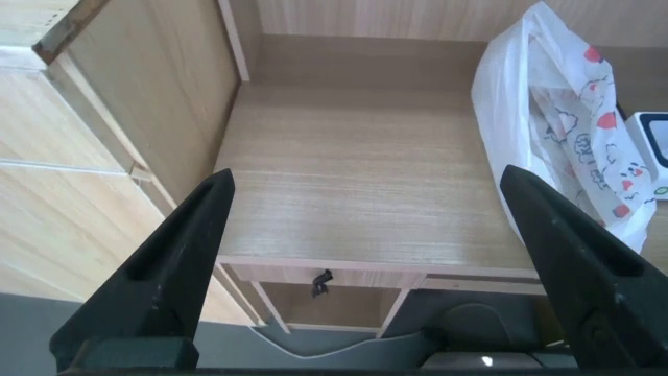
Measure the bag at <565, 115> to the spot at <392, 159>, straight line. 27.5 cm
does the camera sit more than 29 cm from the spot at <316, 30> yes
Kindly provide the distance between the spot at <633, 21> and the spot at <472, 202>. 51.7 cm
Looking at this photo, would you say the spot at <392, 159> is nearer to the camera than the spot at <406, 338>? yes
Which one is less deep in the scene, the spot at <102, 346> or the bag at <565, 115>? the spot at <102, 346>
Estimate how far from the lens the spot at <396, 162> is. 51.7 cm
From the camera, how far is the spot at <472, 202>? 48.1 cm
